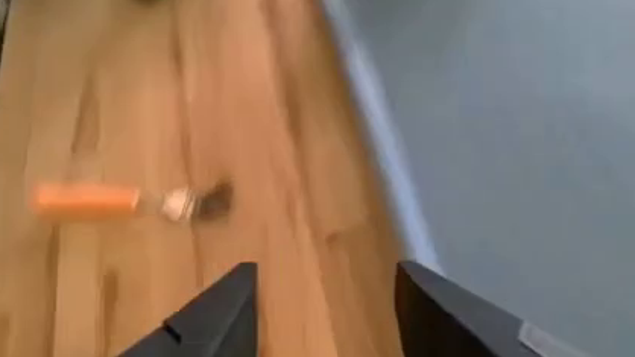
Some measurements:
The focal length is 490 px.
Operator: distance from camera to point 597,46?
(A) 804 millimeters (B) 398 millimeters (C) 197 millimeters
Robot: B
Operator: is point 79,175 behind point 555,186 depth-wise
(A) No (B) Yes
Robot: B
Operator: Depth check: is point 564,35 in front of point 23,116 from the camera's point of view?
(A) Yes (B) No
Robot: A
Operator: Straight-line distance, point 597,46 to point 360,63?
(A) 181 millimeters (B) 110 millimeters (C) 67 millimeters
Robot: A
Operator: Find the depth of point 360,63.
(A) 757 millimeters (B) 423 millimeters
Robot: B
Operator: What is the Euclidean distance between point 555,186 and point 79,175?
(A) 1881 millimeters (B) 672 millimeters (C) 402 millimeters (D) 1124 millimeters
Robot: C
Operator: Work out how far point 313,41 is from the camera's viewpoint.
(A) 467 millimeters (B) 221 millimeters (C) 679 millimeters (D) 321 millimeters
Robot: A
